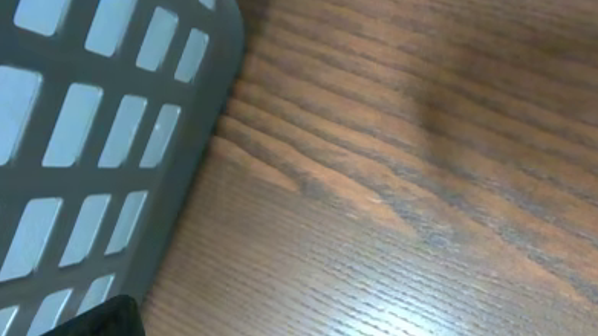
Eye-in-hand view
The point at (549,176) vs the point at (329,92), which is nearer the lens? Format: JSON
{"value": "point at (549,176)"}

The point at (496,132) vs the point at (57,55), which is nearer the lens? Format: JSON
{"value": "point at (57,55)"}

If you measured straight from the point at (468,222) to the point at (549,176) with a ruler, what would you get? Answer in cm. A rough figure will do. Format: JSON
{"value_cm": 4}

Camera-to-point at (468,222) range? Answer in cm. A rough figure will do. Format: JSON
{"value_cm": 20}

